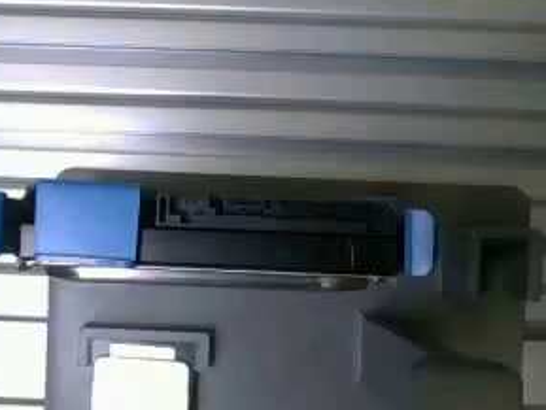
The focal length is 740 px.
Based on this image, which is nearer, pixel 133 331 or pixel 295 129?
pixel 133 331

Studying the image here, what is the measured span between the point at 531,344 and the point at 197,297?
0.155 meters

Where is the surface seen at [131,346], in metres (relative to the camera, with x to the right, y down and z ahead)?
(-0.062, 0.062, 0.315)

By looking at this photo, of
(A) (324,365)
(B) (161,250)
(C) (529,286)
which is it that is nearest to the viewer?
(B) (161,250)

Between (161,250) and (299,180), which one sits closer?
(161,250)

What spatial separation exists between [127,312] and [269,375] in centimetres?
7.0

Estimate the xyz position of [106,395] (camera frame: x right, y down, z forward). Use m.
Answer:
(-0.072, 0.083, 0.312)

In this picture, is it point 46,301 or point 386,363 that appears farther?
point 46,301

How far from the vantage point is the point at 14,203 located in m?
0.181

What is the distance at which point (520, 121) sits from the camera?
0.350m

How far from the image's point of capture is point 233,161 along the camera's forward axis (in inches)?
13.48

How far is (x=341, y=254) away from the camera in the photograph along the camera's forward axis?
0.189 m

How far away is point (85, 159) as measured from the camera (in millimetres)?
338

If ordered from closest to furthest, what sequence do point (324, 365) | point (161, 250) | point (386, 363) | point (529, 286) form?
point (161, 250) < point (386, 363) < point (529, 286) < point (324, 365)

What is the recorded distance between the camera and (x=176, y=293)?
0.329 m

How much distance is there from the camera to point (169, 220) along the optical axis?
0.187m

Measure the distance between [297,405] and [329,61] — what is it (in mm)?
157

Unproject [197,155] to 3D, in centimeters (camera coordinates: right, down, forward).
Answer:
(-3.5, -2.2, 34.2)

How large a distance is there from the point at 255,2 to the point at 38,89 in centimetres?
10.8

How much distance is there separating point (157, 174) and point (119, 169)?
0.018m

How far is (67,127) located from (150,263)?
17.4 cm

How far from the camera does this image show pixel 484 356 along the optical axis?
33.9 cm

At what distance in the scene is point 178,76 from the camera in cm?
34.3
